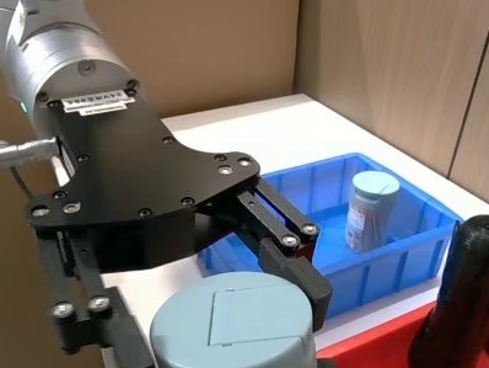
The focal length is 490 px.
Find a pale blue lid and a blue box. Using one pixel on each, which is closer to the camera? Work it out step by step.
Pale blue lid: at (230, 339), depth: about 11.9 cm
Blue box: at (317, 188), depth: about 59.0 cm
Depths: 11.9 < 59.0
Closer to the camera: pale blue lid
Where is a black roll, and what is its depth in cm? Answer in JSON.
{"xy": [449, 342], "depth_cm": 34.5}
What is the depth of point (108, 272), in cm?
17.5
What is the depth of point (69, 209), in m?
0.165
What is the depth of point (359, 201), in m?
0.511
